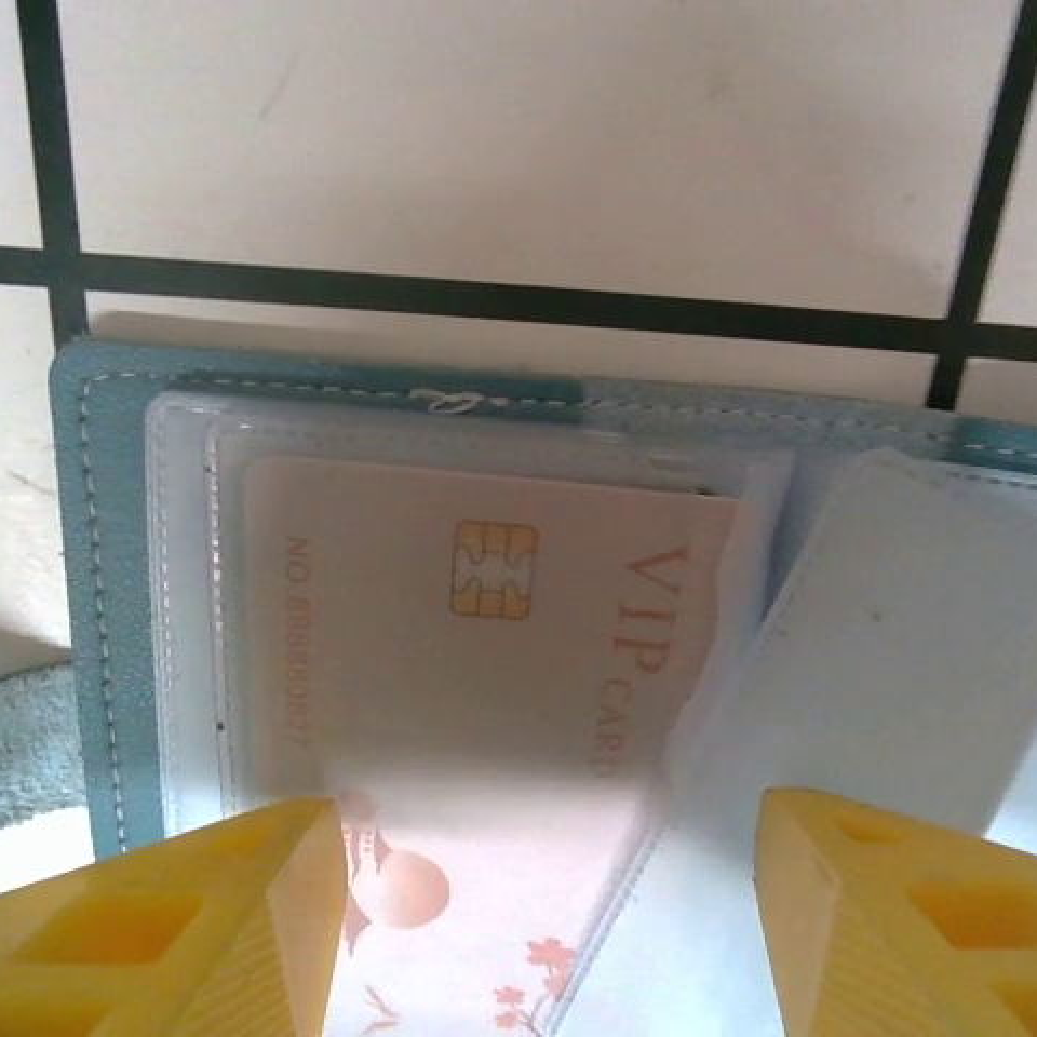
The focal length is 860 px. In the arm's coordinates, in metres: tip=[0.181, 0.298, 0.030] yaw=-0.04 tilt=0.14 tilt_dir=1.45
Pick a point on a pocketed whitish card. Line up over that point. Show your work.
Pocketed whitish card: at (476, 649)
Where the gripper would land: (548, 798)
Gap right in the picture ≈ -0.008 m
Gap up in the picture ≈ 0.020 m
Picture right, in the arm's axes = (cos(yaw), sin(yaw)) = (cos(-0.04), sin(-0.04)) = (0.999, -0.040)
Picture up, in the arm's axes = (-sin(yaw), cos(yaw)) = (0.040, 0.999)
Move = gap right × picture right + gap up × picture up = -0.008 × (0.999, -0.040) + 0.020 × (0.040, 0.999) = (-0.007, 0.020) m
Goal = tip + move = (0.181, 0.298) + (-0.007, 0.020) = (0.174, 0.318) m
Distance to move = √((-0.007)² + 0.020²) = 0.021 m
Already lined up (within 0.02 m)? 0.021 ≥ 0.02, so no
